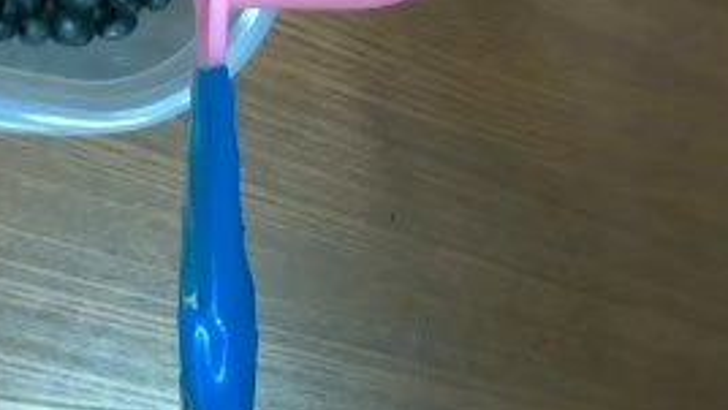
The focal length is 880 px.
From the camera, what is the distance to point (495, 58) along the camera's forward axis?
316 mm

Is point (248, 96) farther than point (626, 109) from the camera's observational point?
No

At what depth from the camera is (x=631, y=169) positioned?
0.369 m

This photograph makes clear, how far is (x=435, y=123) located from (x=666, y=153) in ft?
0.381

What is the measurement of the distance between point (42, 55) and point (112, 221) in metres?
0.082

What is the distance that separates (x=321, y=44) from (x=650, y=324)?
214mm

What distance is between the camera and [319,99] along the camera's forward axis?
0.934 feet

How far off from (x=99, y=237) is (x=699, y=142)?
251mm

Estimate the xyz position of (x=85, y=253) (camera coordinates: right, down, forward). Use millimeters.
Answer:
(-85, 15, 261)

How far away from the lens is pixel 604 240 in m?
0.375

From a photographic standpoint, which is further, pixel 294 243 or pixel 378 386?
pixel 378 386

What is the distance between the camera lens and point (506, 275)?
1.160 feet

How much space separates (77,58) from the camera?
0.191m

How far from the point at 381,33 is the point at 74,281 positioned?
126mm

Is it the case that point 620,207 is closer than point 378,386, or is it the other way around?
point 378,386

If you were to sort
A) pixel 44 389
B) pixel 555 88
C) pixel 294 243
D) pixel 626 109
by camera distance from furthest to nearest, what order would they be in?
1. pixel 626 109
2. pixel 555 88
3. pixel 294 243
4. pixel 44 389

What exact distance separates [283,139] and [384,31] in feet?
0.158

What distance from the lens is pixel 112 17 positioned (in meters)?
0.198

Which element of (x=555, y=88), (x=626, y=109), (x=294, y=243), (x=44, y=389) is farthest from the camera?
(x=626, y=109)

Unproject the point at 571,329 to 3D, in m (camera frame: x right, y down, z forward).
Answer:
(0.084, 0.051, 0.383)

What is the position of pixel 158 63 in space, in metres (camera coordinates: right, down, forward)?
(-0.044, -0.030, 0.184)

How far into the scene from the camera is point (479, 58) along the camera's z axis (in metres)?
0.312

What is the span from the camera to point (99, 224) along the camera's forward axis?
0.260 metres
